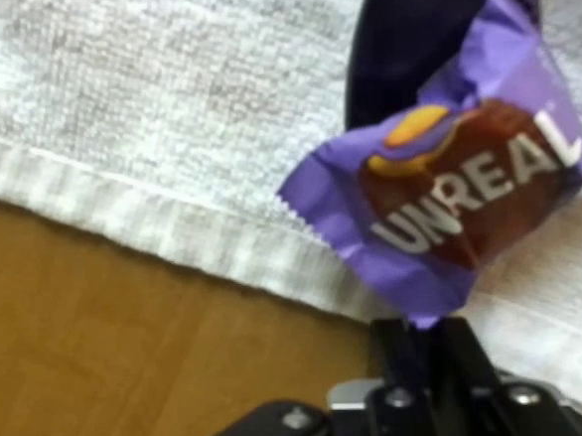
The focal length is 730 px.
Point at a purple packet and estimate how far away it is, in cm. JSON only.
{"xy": [423, 191], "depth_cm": 13.2}
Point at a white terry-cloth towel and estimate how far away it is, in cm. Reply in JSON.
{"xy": [87, 60], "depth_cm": 15.9}
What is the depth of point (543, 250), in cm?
16.7
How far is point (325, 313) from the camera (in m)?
0.18
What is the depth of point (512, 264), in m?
0.17
